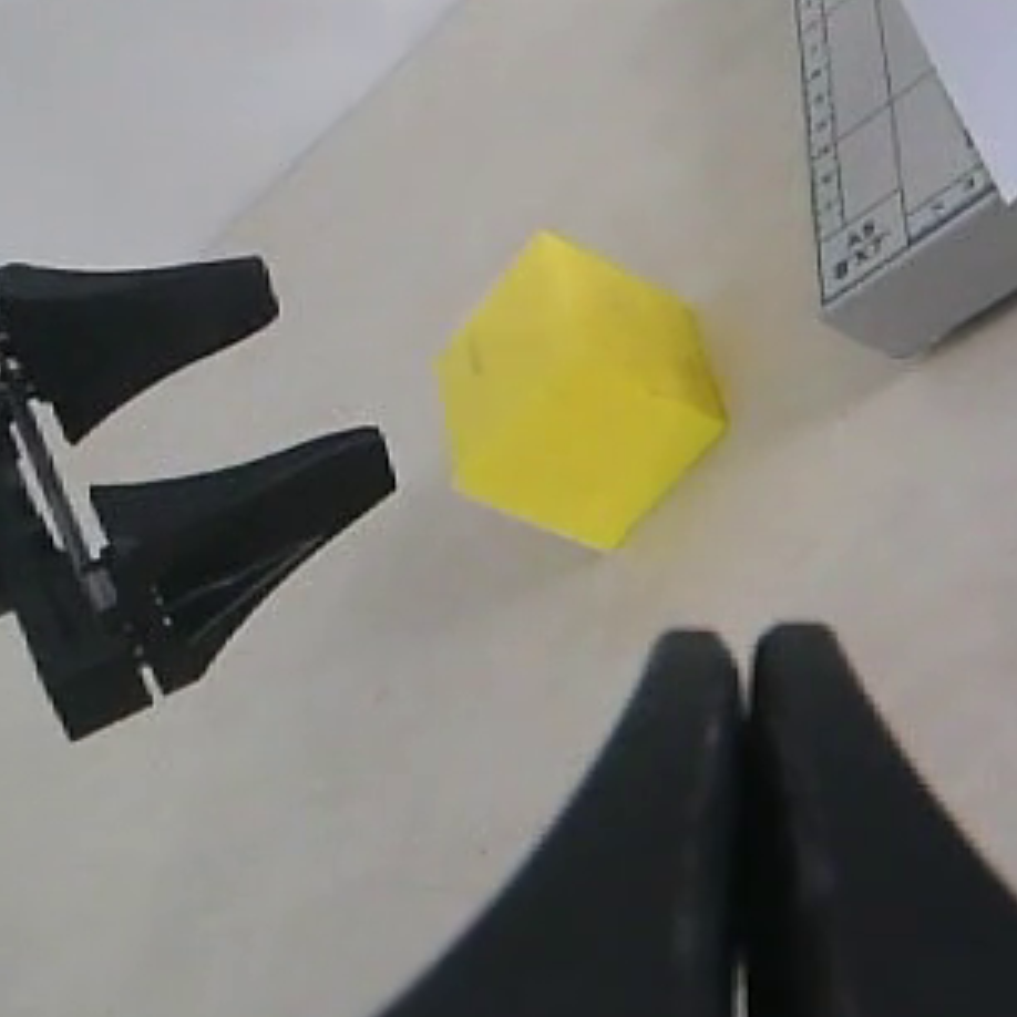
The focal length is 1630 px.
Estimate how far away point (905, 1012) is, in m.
0.071
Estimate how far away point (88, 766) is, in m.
0.772
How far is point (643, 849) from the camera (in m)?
0.085
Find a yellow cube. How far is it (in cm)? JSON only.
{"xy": [576, 377], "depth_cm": 46.5}
